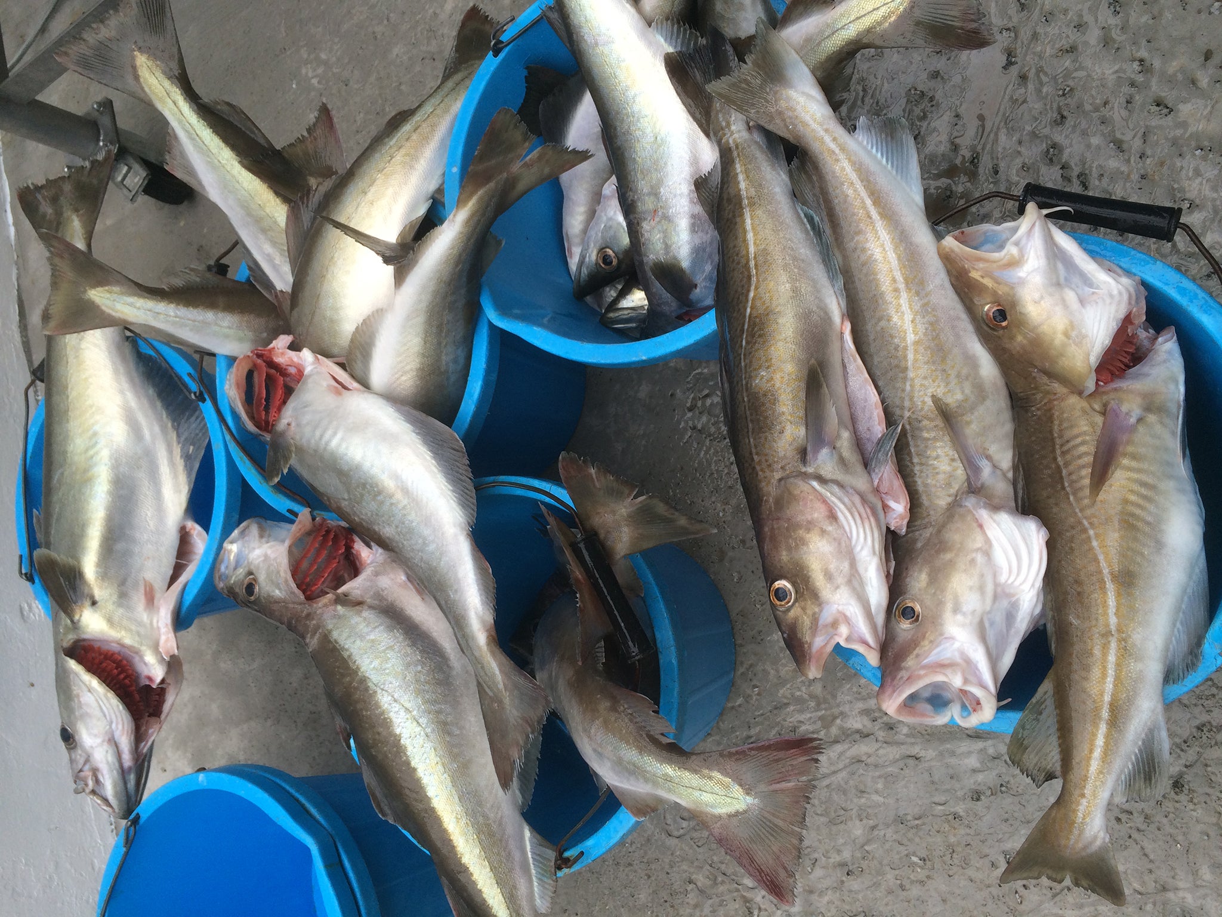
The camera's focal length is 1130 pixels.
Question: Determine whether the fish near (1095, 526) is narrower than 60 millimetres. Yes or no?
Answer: No

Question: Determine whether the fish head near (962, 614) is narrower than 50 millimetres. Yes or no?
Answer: No

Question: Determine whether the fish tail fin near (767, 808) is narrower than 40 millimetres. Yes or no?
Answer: No

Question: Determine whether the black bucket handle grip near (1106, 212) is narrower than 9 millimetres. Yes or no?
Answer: No

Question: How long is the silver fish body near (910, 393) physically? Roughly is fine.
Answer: 49 centimetres

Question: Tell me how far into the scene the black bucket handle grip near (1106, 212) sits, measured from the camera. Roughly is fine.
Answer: 79 centimetres

